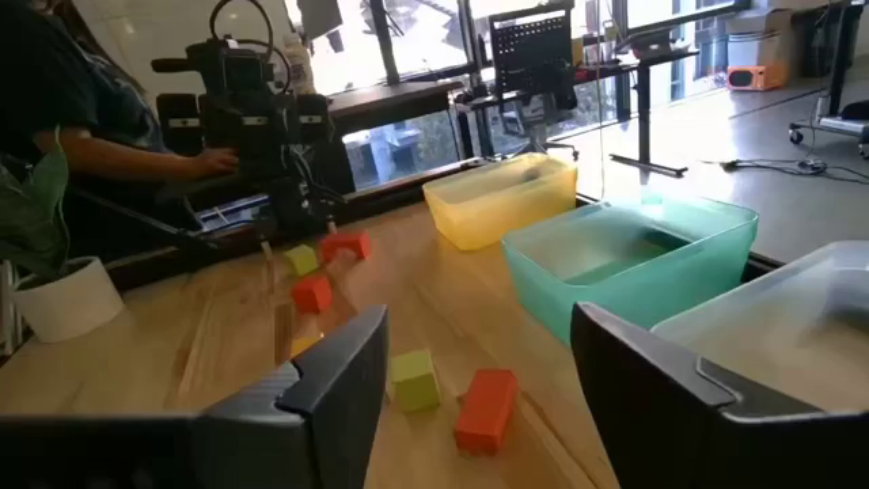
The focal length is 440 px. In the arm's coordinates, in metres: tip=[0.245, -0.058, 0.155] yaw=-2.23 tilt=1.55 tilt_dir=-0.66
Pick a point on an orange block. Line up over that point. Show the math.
Orange block: at (490, 398)
Going straight down, the gripper lands: below the image
Offset right in the image ≈ -0.007 m
Offset up in the image ≈ 0.149 m
Image right, in the arm's axes = (cos(yaw), sin(yaw)) = (cos(-2.23), sin(-2.23)) = (-0.612, -0.790)
Image up, in the arm's axes = (-sin(yaw), cos(yaw)) = (0.790, -0.612)
Move = offset right × image right + offset up × image up = -0.007 × (-0.612, -0.790) + 0.149 × (0.790, -0.612) = (0.122, -0.086) m
Goal = tip + move = (0.245, -0.058) + (0.122, -0.086) = (0.367, -0.144) m
Length of the move = √(0.122² + (-0.086)²) = 0.149 m
Lined up before moving (within 0.02 m)? 0.149 ≥ 0.02, so no
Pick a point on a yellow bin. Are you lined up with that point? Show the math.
Yellow bin: at (493, 198)
Going straight down, the gripper lands: below the image
Offset right in the image ≈ 0.032 m
Offset up in the image ≈ 0.419 m
Image right, in the arm's axes = (cos(yaw), sin(yaw)) = (cos(-2.23), sin(-2.23)) = (-0.612, -0.790)
Image up, in the arm's axes = (-sin(yaw), cos(yaw)) = (0.790, -0.612)
Move = offset right × image right + offset up × image up = 0.032 × (-0.612, -0.790) + 0.419 × (0.790, -0.612) = (0.311, -0.282) m
Goal = tip + move = (0.245, -0.058) + (0.311, -0.282) = (0.556, -0.340) m
Length of the move = √(0.311² + (-0.282)²) = 0.420 m
Lined up (within 0.02 m)? 0.420 ≥ 0.02, so no
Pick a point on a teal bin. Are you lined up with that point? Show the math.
Teal bin: at (666, 266)
Going straight down, the gripper lands: below the image
Offset right in the image ≈ 0.139 m
Offset up in the image ≈ 0.205 m
Image right, in the arm's axes = (cos(yaw), sin(yaw)) = (cos(-2.23), sin(-2.23)) = (-0.612, -0.790)
Image up, in the arm's axes = (-sin(yaw), cos(yaw)) = (0.790, -0.612)
Move = offset right × image right + offset up × image up = 0.139 × (-0.612, -0.790) + 0.205 × (0.790, -0.612) = (0.077, -0.235) m
Goal = tip + move = (0.245, -0.058) + (0.077, -0.235) = (0.322, -0.293) m
Length of the move = √(0.077² + (-0.235)²) = 0.247 m
Lined up (within 0.02 m)? 0.247 ≥ 0.02, so no
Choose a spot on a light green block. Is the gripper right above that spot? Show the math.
Light green block: at (414, 381)
Going straight down, the gripper lands: below the image
Offset right in the image ≈ -0.058 m
Offset up in the image ≈ 0.164 m
Image right, in the arm's axes = (cos(yaw), sin(yaw)) = (cos(-2.23), sin(-2.23)) = (-0.612, -0.790)
Image up, in the arm's axes = (-sin(yaw), cos(yaw)) = (0.790, -0.612)
Move = offset right × image right + offset up × image up = -0.058 × (-0.612, -0.790) + 0.164 × (0.790, -0.612) = (0.165, -0.055) m
Goal = tip + move = (0.245, -0.058) + (0.165, -0.055) = (0.410, -0.113) m
Length of the move = √(0.165² + (-0.055)²) = 0.174 m
Lined up (within 0.02 m)? 0.174 ≥ 0.02, so no
